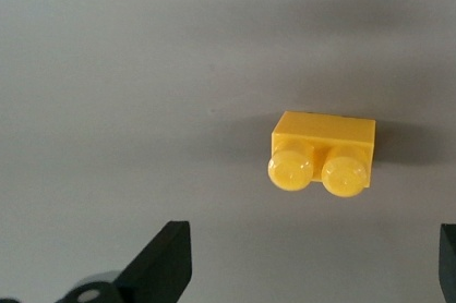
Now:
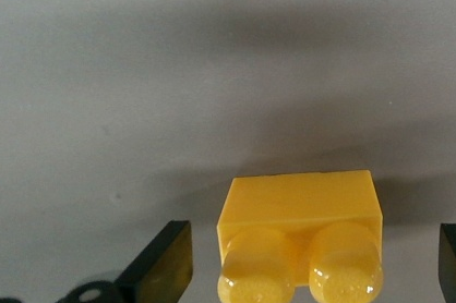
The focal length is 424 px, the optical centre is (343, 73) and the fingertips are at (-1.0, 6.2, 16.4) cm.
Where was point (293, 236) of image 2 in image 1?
[316, 150]
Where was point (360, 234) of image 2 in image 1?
[358, 153]
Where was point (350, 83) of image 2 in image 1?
[373, 58]
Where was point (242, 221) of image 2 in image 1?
[286, 134]
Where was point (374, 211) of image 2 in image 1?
[369, 142]
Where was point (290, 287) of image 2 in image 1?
[310, 174]
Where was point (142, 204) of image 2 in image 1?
[226, 118]
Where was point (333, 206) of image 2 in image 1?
[345, 134]
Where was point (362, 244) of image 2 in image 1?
[358, 158]
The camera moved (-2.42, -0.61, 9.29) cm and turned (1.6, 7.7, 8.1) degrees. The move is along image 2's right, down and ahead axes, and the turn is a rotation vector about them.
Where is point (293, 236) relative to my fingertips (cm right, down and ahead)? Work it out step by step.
Same point in image 1: (316, 150)
Lens distortion: small
Without the rotation = (316, 150) rotated by (-1.6, -7.7, -8.1) degrees = (270, 171)
Shift in y = 171 - 236 = -65 px
Pixels from centre = 171 - 73 = 98 px
Depth = (focal length * move down - pixels from centre * move ahead) / shift = (424 * (-0.61) - 98 * 9.29) / (-65) = (-258.64 - 910.42) / (-65) = -1169.06 / (-65) = 18.0 cm
Right of the camera = (x - centre x) * depth / focal length = (293 - 343) * 18.0 / 424 = -2.1 cm
Down from the camera = (y - centre y) * depth / focal length = (236 - 73) * 18.0 / 424 = 6.9 cm
From the fingertips = (right, down, depth) - fingertips = (-2.1, 6.9, 18.0) - (-1.0, 6.2, 16.4) = (-1.1, 0.7, 1.6) cm
Between the fingers? no
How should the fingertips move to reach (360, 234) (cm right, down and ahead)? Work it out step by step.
Same point in image 1: (358, 153)
Lens distortion: small
Without the rotation = (358, 153) rotated by (-1.6, -7.7, -8.1) degrees = (313, 167)
Shift in y = 167 - 234 = -67 px
Pixels from centre = 167 - 73 = 94 px
Depth = (focal length * move down - pixels from centre * move ahead) / shift = (424 * (-0.61) - 94 * 9.29) / (-67) = (-258.64 - 873.26) / (-67) = -1131.9 / (-67) = 16.9 cm
Right of the camera = (x - centre x) * depth / focal length = (360 - 343) * 16.9 / 424 = 0.7 cm
Down from the camera = (y - centre y) * depth / focal length = (234 - 73) * 16.9 / 424 = 6.4 cm
From the fingertips = (right, down, depth) - fingertips = (0.7, 6.4, 16.9) - (-1.0, 6.2, 16.4) = (1.7, 0.2, 0.5) cm
Between the fingers? yes
